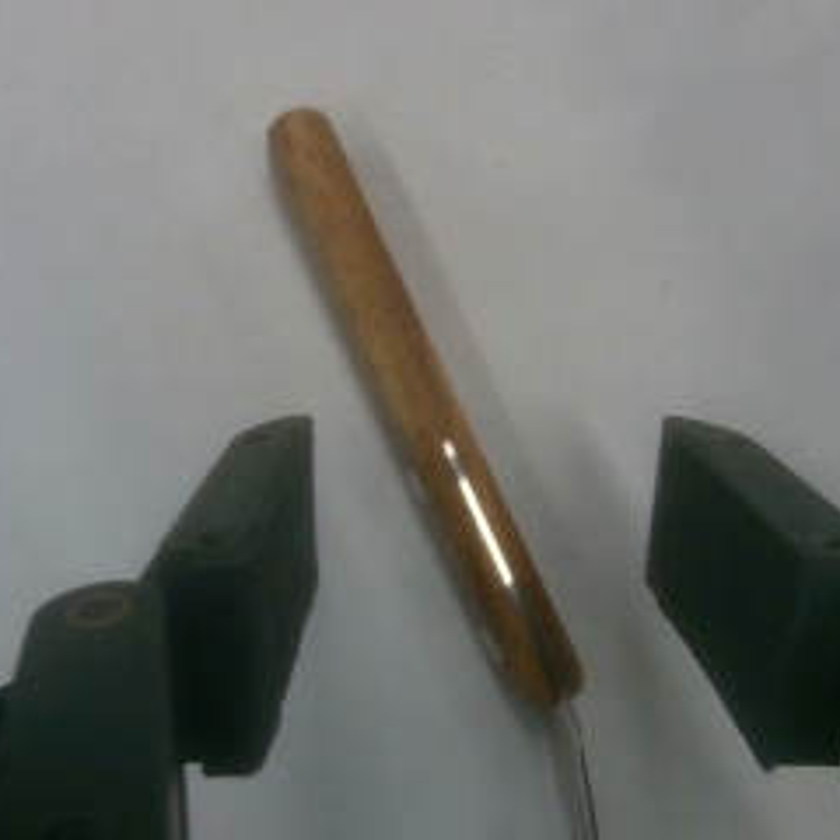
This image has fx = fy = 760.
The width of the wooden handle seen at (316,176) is 0.4 in.
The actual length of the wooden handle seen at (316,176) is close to 3.8 in.
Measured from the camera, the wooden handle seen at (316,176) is 4.6 in away.
